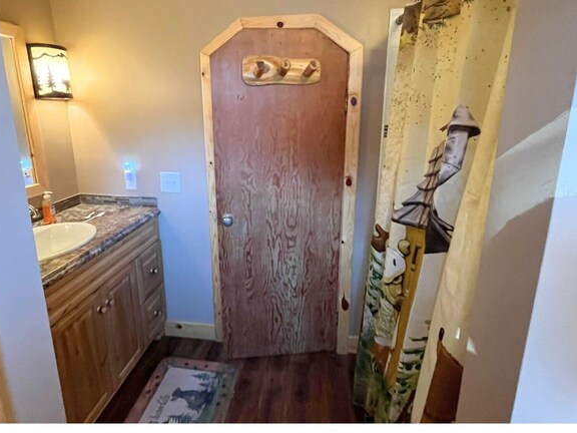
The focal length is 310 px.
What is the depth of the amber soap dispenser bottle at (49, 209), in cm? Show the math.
Edge pixels: (47, 190), (50, 224)
Real span ~ 18.6 cm
Span in pixels = sqrt((50 - 47)**2 + (224 - 190)**2) = 34 px
Distance = focal length * real span / span in pixels = 310 * 18.6 / 34 = 169.6 cm
